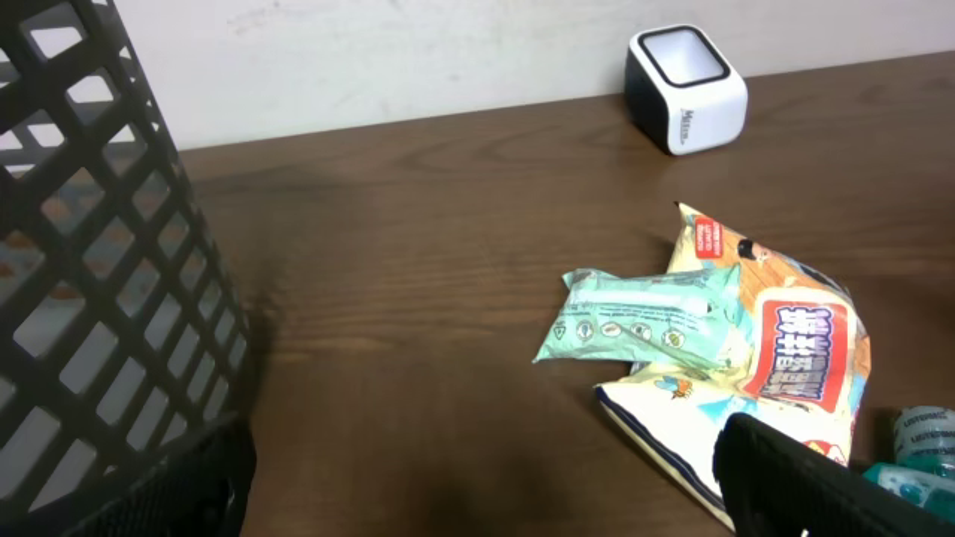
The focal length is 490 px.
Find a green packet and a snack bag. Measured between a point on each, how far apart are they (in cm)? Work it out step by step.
Green packet: at (661, 318), depth ≈ 28.3 cm
Snack bag: at (800, 385), depth ≈ 25.4 cm
Gap across the image ≈ 7.2 cm
Depth gap = 28.3 − 25.4 = 2.9 cm
Distance = √(gap across the image² + depth gap²) = √(7.2² + 2.9²) = 7.8 cm
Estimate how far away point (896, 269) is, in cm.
35.9
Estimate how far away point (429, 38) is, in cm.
53.8
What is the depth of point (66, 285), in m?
0.17
